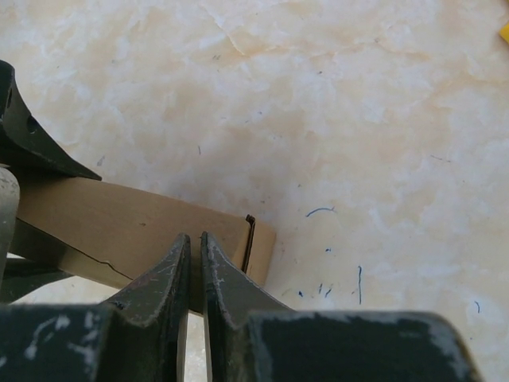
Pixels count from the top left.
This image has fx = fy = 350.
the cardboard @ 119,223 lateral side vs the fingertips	left
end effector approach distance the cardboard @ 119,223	2 centimetres
